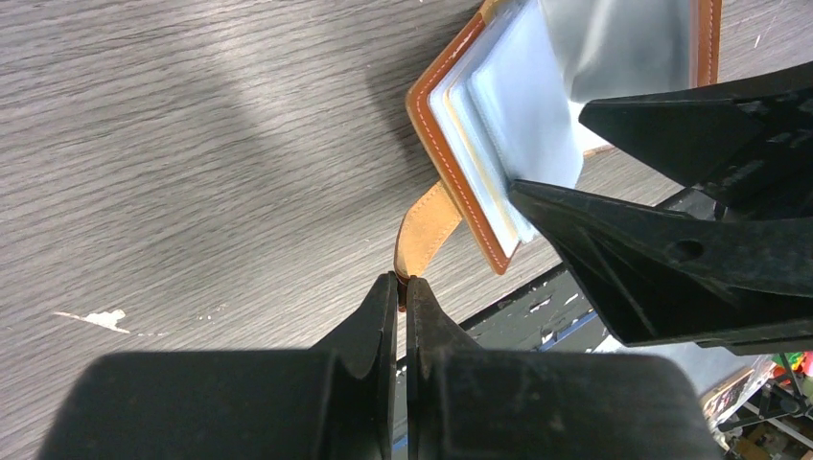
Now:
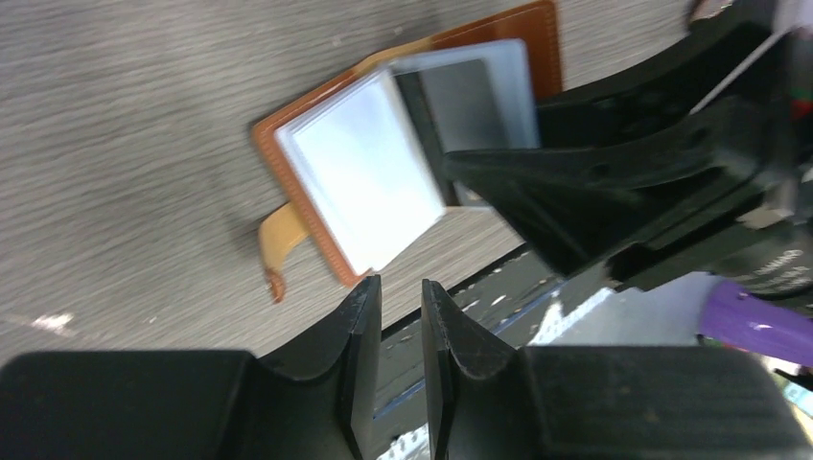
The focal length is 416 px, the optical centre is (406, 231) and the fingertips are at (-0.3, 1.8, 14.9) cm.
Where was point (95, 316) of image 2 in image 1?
[149, 313]
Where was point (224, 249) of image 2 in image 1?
[288, 240]
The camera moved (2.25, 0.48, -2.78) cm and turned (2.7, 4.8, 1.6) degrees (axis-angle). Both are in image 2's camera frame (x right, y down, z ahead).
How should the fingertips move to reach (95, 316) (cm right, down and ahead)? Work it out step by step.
In image 1: (149, 313)
Lens distortion: small
Corrected for the turn = (149, 313) rotated by (-2.7, -4.8, -1.6) degrees = (98, 347)
Shift in y = 347 - 316 = 31 px
Pixels from centre = 347 - 231 = 116 px
Depth = (focal length * move down - pixels from centre * move ahead) / shift = (416 * 0.48 - 116 * (-2.78)) / 31 = (199.68 - (-322.48)) / 31 = 522.16 / 31 = 16.8 cm
Right of the camera ~ -12.8 cm
Down from the camera ~ 3.5 cm
From the fingertips = (right, down, depth) - fingertips = (-12.8, 3.5, 16.8) - (-0.3, 1.8, 14.9) = (-12.5, 1.7, 1.9) cm
Would closing now pinch that exact spot? no
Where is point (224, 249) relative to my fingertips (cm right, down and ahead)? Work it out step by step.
In image 1: (288, 240)
Lens distortion: small
Corrected for the turn = (288, 240) rotated by (-2.7, -4.8, -1.6) degrees = (250, 264)
Shift in x = 250 - 224 = 26 px
Pixels from centre = 250 - 406 = -156 px
Depth = (focal length * move right - pixels from centre * move ahead) / shift = (416 * 2.25 - (-156) * (-2.78)) / 26 = (936 - 433.68) / 26 = 502.32 / 26 = 19.3 cm
Right of the camera = (x - centre x) * depth / focal length = (224 - 406) * 19.3 / 416 = -8.4 cm
Down from the camera = (y - centre y) * depth / focal length = (249 - 231) * 19.3 / 416 = 0.8 cm
From the fingertips = (right, down, depth) - fingertips = (-8.4, 0.8, 19.3) - (-0.3, 1.8, 14.9) = (-8.1, -1.0, 4.4) cm
Would closing now pinch that exact spot? no
